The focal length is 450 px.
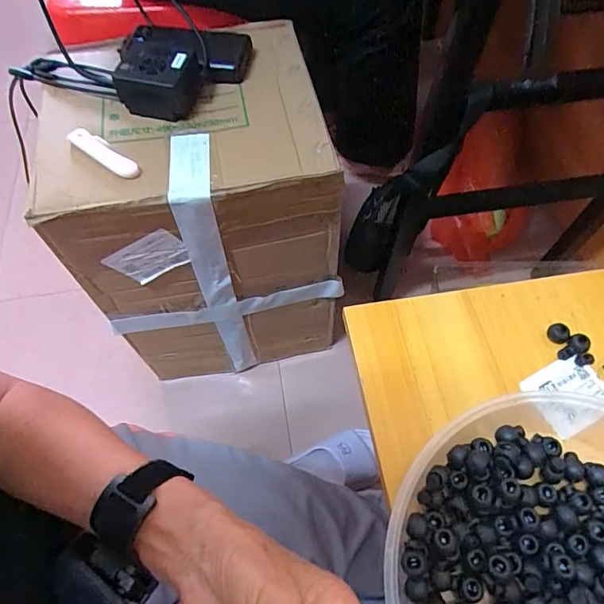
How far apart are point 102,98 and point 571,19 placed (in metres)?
0.522

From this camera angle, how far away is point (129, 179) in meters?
0.473

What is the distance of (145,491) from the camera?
10.63 inches

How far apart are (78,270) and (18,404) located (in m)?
0.265

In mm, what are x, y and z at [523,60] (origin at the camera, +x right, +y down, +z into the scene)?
(241, -262, 493)

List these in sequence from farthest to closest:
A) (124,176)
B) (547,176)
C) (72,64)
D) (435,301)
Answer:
(547,176), (72,64), (124,176), (435,301)

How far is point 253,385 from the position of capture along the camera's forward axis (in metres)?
0.898

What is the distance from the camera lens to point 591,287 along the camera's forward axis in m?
0.385

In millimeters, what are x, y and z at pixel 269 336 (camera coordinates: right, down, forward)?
(-57, 62, 809)

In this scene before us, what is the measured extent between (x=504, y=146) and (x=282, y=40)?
1.101ft

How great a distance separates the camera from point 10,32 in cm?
98.8

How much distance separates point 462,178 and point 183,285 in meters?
0.430

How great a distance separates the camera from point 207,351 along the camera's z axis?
78.9cm

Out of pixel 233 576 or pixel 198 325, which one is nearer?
pixel 233 576

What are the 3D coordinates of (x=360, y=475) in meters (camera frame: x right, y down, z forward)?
(0.095, 0.281, 0.734)

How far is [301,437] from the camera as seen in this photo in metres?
0.913

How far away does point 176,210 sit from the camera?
0.475m

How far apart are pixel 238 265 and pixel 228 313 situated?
128 millimetres

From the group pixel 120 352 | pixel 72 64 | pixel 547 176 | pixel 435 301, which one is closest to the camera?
pixel 435 301

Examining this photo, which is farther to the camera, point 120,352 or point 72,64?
point 120,352

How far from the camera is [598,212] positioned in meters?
0.785

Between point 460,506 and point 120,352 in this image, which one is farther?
point 120,352

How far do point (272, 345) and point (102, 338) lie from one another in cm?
39.6
